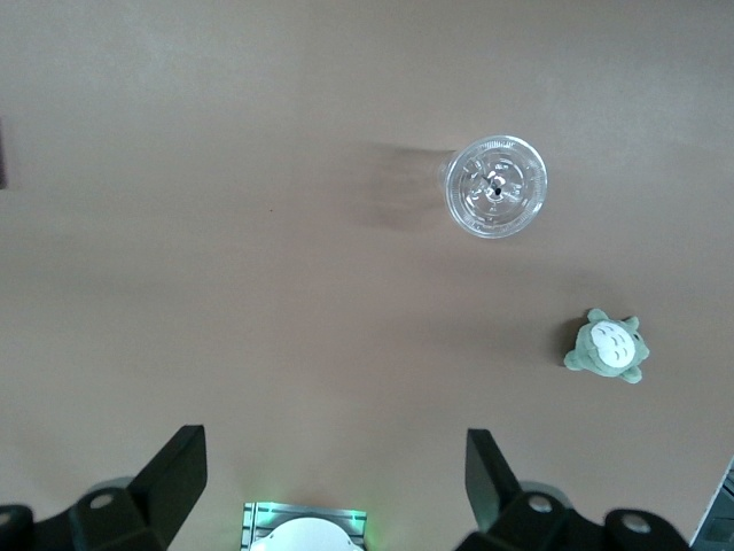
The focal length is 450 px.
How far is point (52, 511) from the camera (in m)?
0.689
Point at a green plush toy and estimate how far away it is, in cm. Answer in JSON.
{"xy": [610, 349], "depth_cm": 57.6}
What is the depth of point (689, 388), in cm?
67.8
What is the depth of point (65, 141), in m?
0.527
